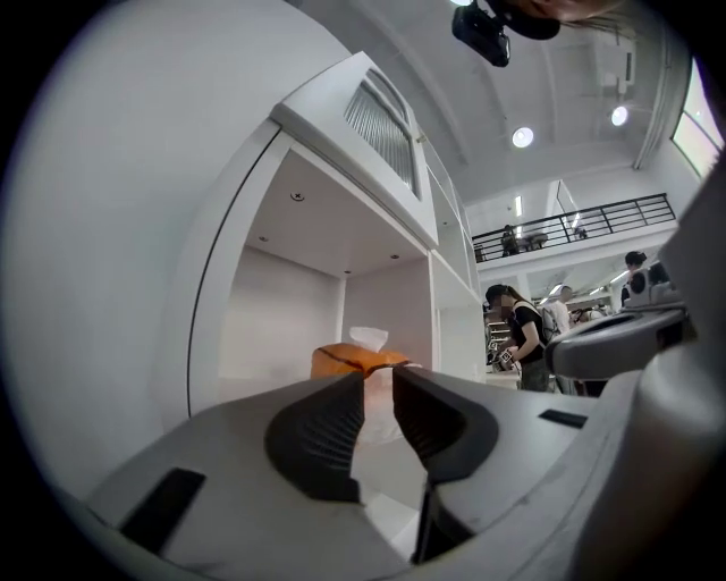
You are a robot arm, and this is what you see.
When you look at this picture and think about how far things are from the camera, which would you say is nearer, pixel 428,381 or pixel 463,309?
pixel 428,381

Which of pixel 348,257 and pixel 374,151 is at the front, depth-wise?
pixel 374,151

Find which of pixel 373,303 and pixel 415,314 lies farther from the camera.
pixel 373,303

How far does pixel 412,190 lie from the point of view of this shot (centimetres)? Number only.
26.2

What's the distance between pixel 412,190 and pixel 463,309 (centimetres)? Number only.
76.1

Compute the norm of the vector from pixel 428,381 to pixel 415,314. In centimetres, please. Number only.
20.1

